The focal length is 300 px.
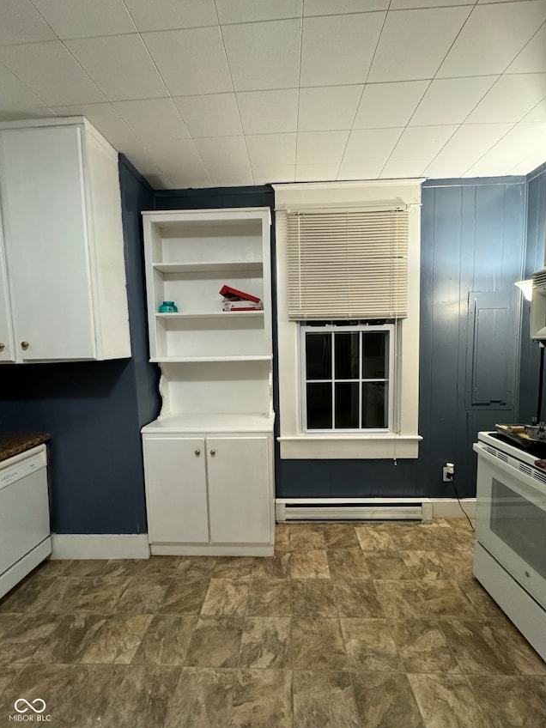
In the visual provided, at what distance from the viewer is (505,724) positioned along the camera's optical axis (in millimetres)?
1108

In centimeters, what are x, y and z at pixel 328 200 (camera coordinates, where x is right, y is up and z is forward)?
(40, 118, 218)

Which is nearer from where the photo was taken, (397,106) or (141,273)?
(397,106)

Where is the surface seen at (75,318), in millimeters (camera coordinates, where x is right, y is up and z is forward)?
(-1061, 246, 1615)

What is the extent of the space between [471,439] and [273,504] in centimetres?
161

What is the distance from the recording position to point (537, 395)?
2.08 metres

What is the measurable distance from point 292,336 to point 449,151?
1504mm

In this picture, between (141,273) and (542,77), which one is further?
(141,273)

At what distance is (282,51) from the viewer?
116 centimetres

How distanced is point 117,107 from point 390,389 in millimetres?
2367

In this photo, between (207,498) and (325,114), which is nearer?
(325,114)

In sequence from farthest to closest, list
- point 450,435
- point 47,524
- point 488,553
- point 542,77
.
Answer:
point 450,435, point 47,524, point 488,553, point 542,77

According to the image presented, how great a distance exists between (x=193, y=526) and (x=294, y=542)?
2.35ft

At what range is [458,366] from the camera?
2.28 metres

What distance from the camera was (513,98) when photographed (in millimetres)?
1414

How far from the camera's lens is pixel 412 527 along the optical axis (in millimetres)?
2271

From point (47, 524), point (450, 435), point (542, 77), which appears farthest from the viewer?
point (450, 435)

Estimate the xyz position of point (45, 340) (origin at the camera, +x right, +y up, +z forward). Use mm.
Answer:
(-1227, 128, 1628)

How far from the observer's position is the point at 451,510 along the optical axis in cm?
235

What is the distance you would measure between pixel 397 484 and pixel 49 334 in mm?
2556

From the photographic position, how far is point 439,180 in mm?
2177

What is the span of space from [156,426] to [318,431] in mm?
1220

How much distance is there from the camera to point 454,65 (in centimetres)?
123
